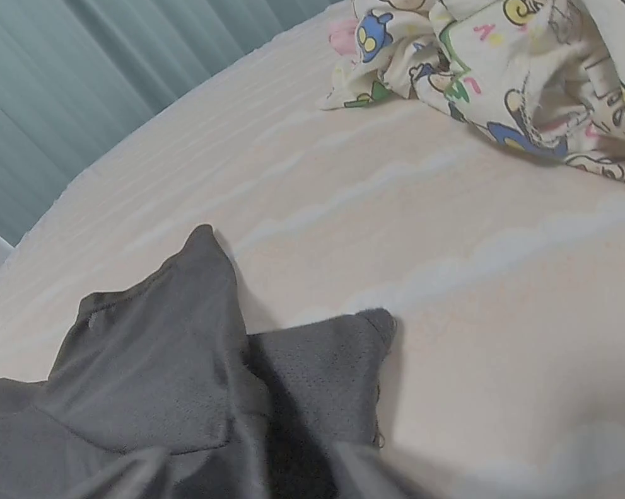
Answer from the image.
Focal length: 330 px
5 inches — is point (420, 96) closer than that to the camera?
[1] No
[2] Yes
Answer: [1]
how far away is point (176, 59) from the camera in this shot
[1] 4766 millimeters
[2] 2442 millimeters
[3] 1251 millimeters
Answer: [3]
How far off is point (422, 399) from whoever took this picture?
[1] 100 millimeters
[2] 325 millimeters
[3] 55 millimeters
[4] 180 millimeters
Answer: [1]
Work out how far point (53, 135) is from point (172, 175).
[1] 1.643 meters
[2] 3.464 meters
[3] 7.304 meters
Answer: [1]
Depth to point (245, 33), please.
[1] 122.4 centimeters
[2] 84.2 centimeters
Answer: [1]
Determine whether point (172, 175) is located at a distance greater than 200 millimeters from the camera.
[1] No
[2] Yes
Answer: [2]
